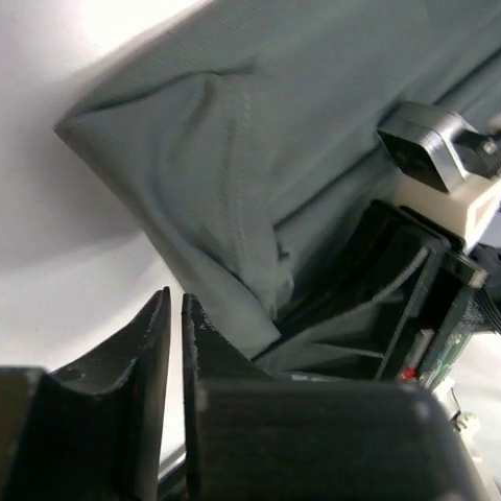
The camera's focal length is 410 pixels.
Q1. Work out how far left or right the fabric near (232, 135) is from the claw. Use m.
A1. Right 0.020 metres

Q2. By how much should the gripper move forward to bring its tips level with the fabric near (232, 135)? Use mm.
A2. 49 millimetres

